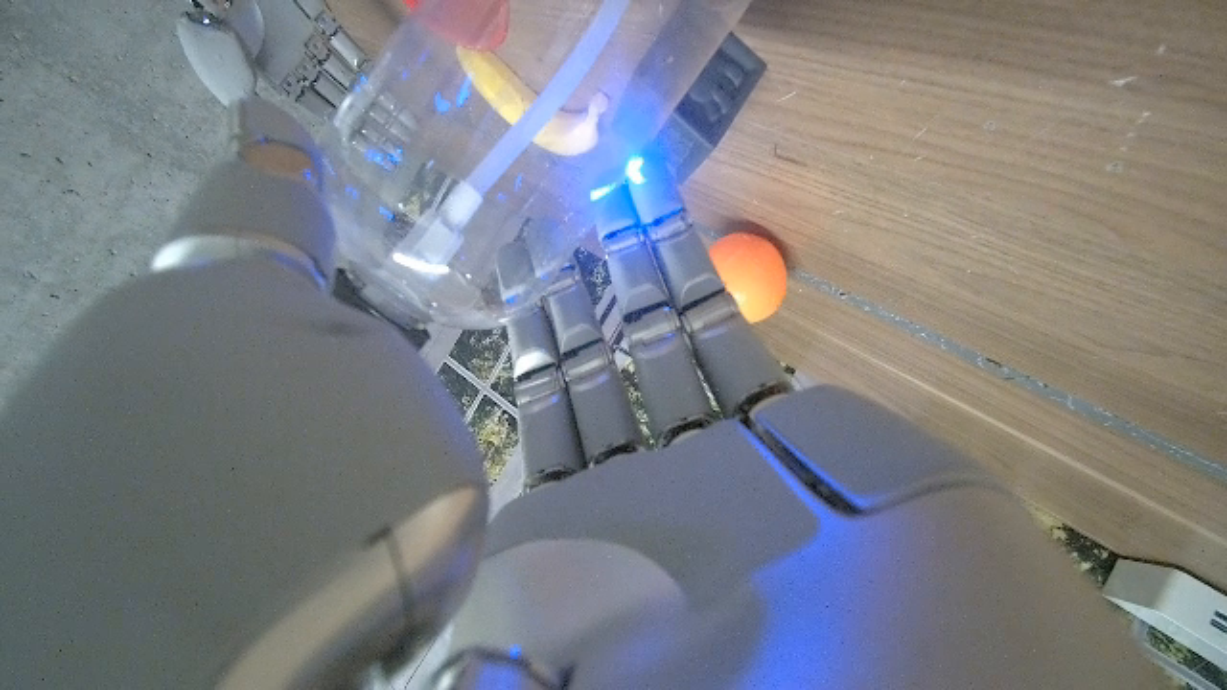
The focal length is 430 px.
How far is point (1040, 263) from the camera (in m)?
0.227
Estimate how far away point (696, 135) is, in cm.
22.4
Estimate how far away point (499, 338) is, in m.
0.801
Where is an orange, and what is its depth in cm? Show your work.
Location: (748, 259)
Endpoints: (732, 233), (775, 310)
Span in the image = √((775 − 732)² + (310 − 233)²) = 88 px
Real span ≈ 7.0 cm
Depth = focal length × real span / span in the image = 430 × 7.0 / 88 = 34.2 cm
